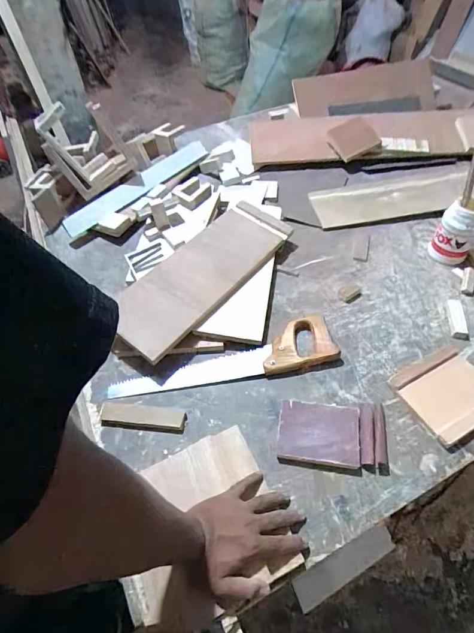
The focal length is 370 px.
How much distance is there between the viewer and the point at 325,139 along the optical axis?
3.631ft

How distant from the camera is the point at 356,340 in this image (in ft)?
2.33

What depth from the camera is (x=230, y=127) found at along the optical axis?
4.148ft

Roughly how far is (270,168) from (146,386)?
743 mm

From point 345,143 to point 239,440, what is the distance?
967 mm

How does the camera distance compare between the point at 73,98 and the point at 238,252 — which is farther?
the point at 73,98

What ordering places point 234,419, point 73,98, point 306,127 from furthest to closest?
point 73,98 > point 306,127 > point 234,419

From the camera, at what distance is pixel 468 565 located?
1.14 meters

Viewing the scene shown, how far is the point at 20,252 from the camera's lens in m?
0.17

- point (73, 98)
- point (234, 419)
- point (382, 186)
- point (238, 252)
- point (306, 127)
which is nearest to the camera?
point (234, 419)

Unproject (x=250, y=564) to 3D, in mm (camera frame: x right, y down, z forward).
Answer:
(17, 315, 466)

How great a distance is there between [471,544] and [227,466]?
108.4 cm

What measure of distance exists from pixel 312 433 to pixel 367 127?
94.3 centimetres

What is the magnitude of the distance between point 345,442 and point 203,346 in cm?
30.4

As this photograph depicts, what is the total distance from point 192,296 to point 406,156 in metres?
0.76

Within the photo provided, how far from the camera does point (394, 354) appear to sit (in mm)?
689

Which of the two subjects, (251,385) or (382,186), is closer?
(251,385)

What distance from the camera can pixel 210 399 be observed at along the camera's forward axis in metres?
0.66

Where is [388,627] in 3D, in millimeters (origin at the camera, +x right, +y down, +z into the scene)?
(446, 914, 1079)

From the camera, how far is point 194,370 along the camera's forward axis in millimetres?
692

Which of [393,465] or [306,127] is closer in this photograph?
[393,465]

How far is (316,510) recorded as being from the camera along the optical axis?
539 mm

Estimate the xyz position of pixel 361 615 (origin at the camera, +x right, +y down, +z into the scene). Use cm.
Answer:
(37.4, 89.7, 110.0)
